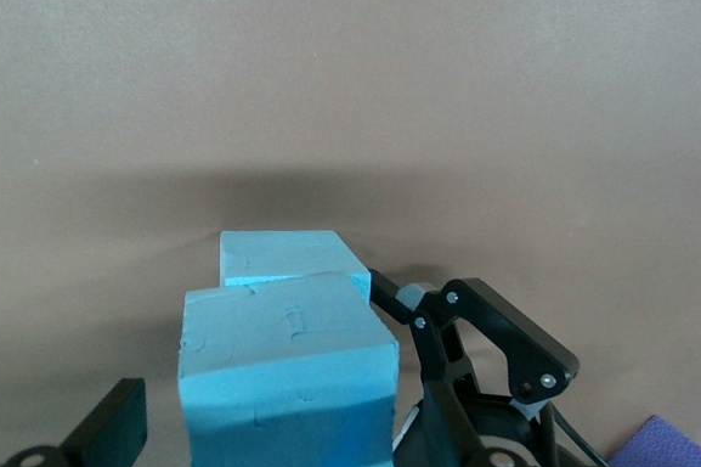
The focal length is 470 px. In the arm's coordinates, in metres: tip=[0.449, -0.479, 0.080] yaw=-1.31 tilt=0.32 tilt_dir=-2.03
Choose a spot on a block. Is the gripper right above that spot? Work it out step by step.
Block: pixel (289, 372)
Spot straight below the gripper: (286, 391)
Gap right in the picture ≈ -0.003 m
Gap up in the picture ≈ 0.028 m
Picture right, in the arm's axes = (cos(yaw), sin(yaw)) = (cos(-1.31), sin(-1.31)) = (0.258, -0.966)
Picture up, in the arm's axes = (-sin(yaw), cos(yaw)) = (0.966, 0.258)
Move = gap right * picture right + gap up * picture up = -0.003 * (0.258, -0.966) + 0.028 * (0.966, 0.258) = (0.026, 0.010) m
New position = tip + move = (0.449, -0.479) + (0.026, 0.010) = (0.475, -0.469) m
Length of the move = sqrt(0.026^2 + 0.010^2) = 0.028 m
Lined up (within 0.02 m)? 0.028 >= 0.02, so no
